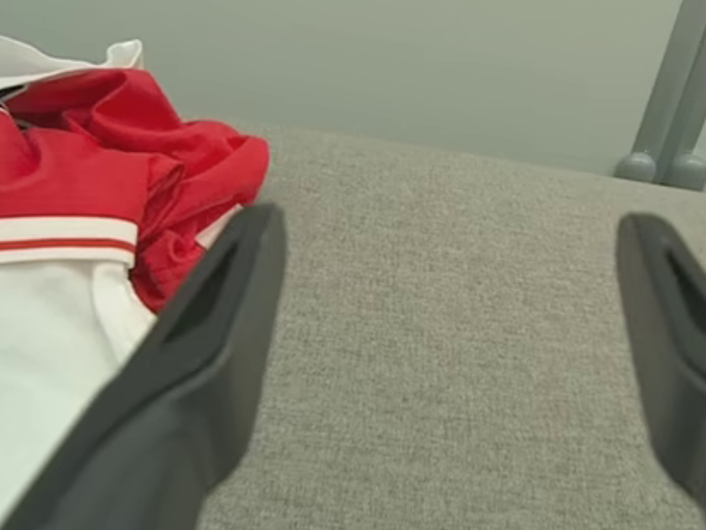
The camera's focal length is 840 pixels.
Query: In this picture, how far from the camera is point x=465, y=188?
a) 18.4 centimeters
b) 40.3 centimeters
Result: b
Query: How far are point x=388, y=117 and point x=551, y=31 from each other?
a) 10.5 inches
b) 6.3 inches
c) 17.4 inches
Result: b
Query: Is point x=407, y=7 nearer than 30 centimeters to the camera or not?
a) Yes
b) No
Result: b
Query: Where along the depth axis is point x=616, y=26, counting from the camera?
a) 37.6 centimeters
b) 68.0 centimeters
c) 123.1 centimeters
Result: b
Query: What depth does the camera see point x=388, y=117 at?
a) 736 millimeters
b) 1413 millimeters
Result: a
